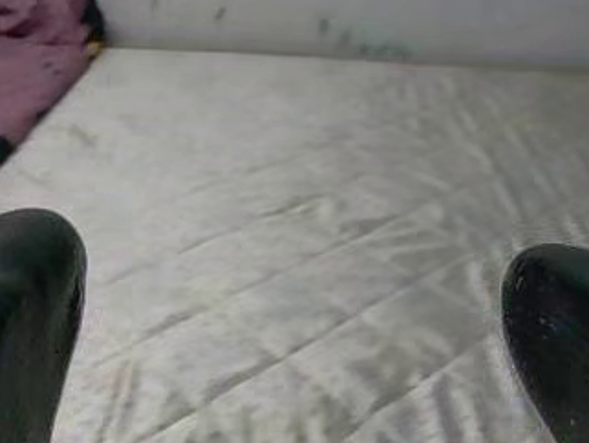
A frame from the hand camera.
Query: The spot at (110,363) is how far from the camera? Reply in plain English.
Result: 635 millimetres, roughly.
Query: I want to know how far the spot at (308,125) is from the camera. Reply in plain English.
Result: It's 1057 millimetres away.
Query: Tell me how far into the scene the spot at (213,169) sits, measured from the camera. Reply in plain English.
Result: 933 millimetres from the camera.
